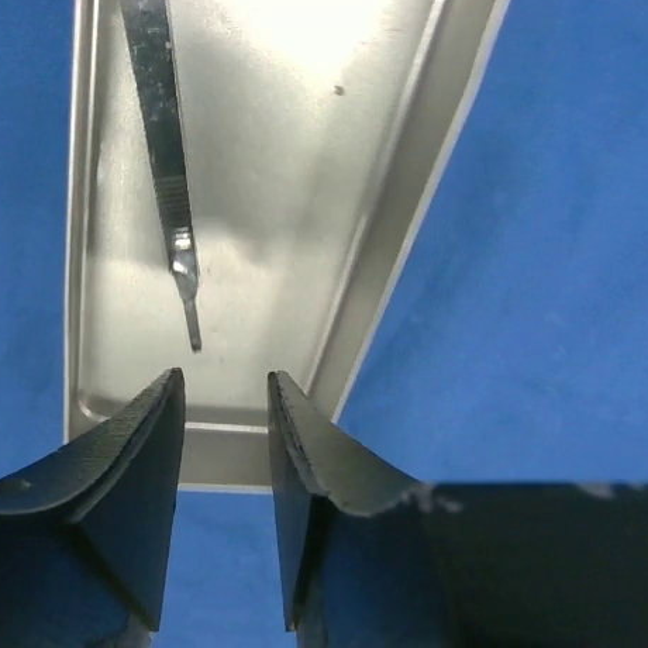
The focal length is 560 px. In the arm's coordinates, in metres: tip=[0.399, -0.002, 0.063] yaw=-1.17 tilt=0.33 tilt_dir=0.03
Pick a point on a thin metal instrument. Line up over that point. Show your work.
Thin metal instrument: pixel (144, 7)
Where the gripper would land: (217, 296)
Gap right in the image: about -0.016 m
Gap up in the image: about 0.086 m
Image right, in the arm's axes = (cos(yaw), sin(yaw)) = (cos(-1.17), sin(-1.17)) = (0.390, -0.921)
Image up, in the arm's axes = (-sin(yaw), cos(yaw)) = (0.921, 0.390)
Move = gap right * image right + gap up * image up = -0.016 * (0.390, -0.921) + 0.086 * (0.921, 0.390) = (0.073, 0.048) m
Goal = tip + move = (0.399, -0.002) + (0.073, 0.048) = (0.472, 0.046) m
Length of the move = sqrt(0.073^2 + 0.048^2) = 0.087 m
Already lined up (within 0.02 m)? 0.087 >= 0.02, so no
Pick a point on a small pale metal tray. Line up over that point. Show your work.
Small pale metal tray: pixel (328, 83)
Where the gripper would land: (217, 296)
Gap right in the image: about 0.032 m
Gap up in the image: about 0.067 m
Image right, in the arm's axes = (cos(yaw), sin(yaw)) = (cos(-1.17), sin(-1.17)) = (0.390, -0.921)
Image up, in the arm's axes = (-sin(yaw), cos(yaw)) = (0.921, 0.390)
Move = gap right * image right + gap up * image up = 0.032 * (0.390, -0.921) + 0.067 * (0.921, 0.390) = (0.074, -0.003) m
Goal = tip + move = (0.399, -0.002) + (0.074, -0.003) = (0.473, -0.005) m
Length of the move = sqrt(0.074^2 + (-0.003)^2) = 0.074 m
Already lined up (within 0.02 m)? 0.074 >= 0.02, so no
